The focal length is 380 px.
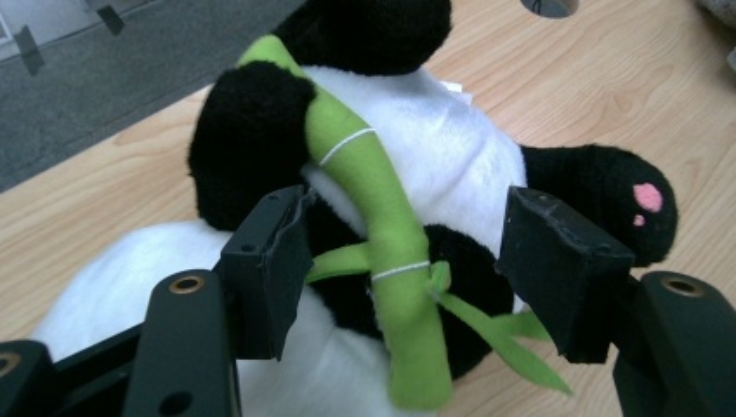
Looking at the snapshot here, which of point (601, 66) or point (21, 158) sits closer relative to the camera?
point (601, 66)

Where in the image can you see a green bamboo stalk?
[382,226]

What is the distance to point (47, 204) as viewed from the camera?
0.23 meters

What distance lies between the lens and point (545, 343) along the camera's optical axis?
0.642 ft

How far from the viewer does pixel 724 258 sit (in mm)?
215

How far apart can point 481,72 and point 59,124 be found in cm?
122.6

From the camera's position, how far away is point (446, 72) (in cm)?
27.2

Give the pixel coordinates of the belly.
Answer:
(427, 148)

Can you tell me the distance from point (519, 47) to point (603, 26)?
7.4 centimetres

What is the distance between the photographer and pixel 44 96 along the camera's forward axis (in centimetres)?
108.3

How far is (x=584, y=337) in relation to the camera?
7.5 cm

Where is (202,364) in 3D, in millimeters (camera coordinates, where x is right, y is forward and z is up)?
(-23, 51, -22)

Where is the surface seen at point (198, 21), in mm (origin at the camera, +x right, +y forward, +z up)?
(-538, 1199, 597)

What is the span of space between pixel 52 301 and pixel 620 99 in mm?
377

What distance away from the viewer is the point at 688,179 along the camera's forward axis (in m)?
0.24

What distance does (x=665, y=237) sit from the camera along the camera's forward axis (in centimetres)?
12.8

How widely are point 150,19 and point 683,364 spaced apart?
4.936 ft

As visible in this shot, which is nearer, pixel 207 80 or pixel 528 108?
pixel 528 108

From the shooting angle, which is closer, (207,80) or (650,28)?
(650,28)
